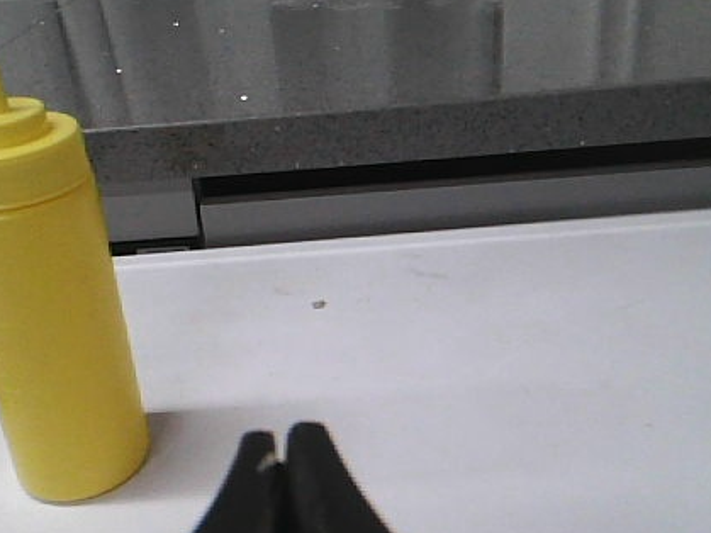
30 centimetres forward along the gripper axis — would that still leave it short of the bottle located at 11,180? nope
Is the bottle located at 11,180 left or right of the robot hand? Left, judging by the image.
